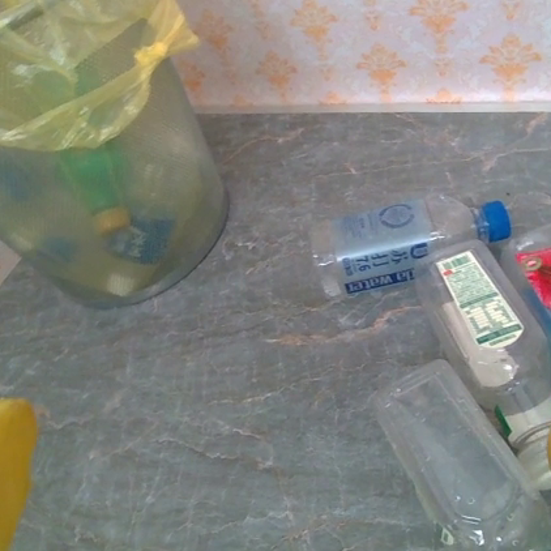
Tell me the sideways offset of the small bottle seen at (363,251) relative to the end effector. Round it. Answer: right: 2 inches
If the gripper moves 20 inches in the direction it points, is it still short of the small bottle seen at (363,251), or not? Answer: no
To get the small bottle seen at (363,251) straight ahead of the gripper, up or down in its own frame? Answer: down
